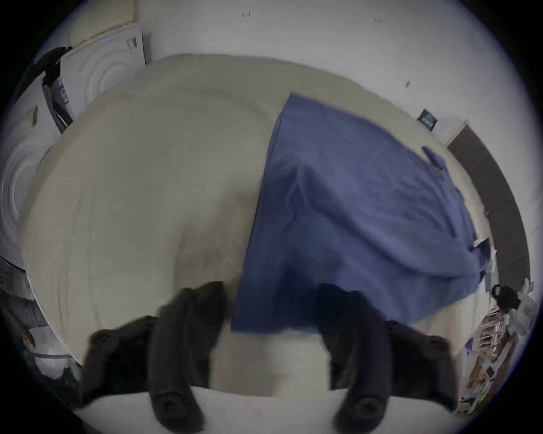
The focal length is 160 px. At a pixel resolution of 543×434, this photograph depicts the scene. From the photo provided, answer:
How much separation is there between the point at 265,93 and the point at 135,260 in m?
0.33

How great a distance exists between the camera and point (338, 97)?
1.108 feet

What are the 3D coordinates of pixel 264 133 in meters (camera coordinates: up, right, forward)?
(0.109, -0.009, 0.189)

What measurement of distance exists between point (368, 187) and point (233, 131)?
0.19 meters

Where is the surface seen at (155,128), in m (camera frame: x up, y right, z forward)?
(0.130, -0.169, 0.169)

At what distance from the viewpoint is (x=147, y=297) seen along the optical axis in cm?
9.1

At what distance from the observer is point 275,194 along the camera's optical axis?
15.3 centimetres

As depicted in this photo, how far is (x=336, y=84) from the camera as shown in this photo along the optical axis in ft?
1.42

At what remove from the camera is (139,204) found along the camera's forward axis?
0.398ft

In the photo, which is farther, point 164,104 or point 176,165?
point 164,104

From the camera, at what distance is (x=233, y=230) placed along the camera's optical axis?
0.424 ft

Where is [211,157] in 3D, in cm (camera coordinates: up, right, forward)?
(6.5, -6.5, 15.8)

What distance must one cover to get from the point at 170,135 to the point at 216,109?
0.08m

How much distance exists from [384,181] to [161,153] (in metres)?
0.31

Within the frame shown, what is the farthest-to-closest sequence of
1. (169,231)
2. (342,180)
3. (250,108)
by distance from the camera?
(250,108), (342,180), (169,231)

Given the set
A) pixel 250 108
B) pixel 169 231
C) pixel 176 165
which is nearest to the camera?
pixel 169 231

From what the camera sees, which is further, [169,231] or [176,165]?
[176,165]

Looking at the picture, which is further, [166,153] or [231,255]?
[166,153]

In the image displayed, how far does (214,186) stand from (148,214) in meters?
0.07

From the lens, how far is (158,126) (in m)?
0.17

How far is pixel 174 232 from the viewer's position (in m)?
0.12

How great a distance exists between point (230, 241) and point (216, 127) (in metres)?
0.15

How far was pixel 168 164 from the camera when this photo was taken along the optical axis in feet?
0.48
